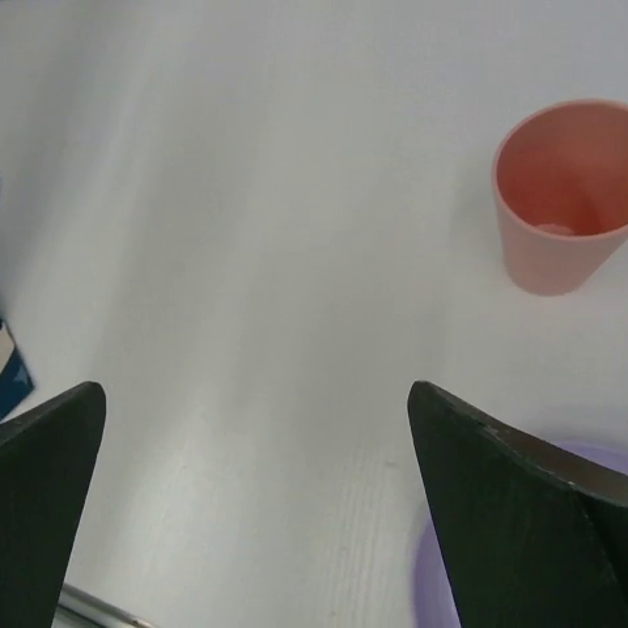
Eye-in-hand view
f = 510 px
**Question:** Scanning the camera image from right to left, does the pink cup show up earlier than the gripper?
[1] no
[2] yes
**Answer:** 2

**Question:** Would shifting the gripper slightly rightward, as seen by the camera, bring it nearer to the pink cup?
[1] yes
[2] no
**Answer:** 1

